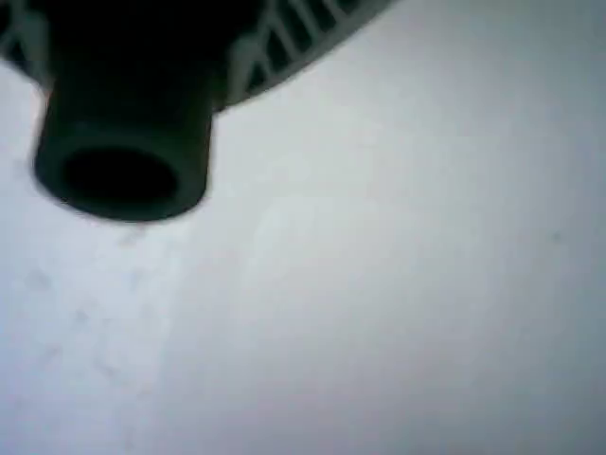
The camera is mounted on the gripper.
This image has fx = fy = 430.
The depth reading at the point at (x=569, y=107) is 0.24 metres.
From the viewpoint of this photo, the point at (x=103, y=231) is 0.23 metres away.
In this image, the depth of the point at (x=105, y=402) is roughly 0.24 metres.
